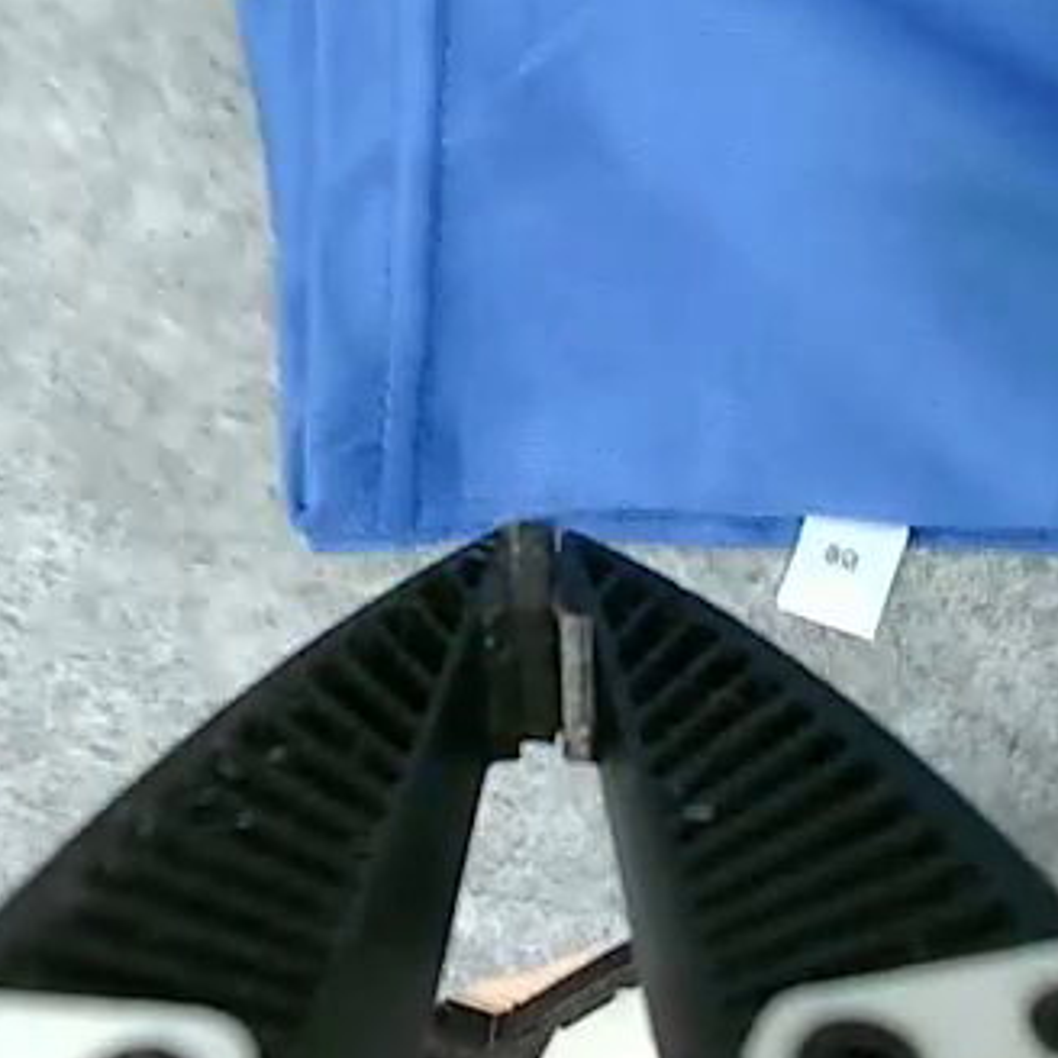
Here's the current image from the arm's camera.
Where along the depth axis is the stitched hem, counting from the camera? Round it. Tell me briefly.
=> 0.20m, roughly.
How far are the stitched hem at column 340, row 56 and the small white label at column 843, row 572 from each other? Round it. Tell me briefly.
=> Just about 0.10m.
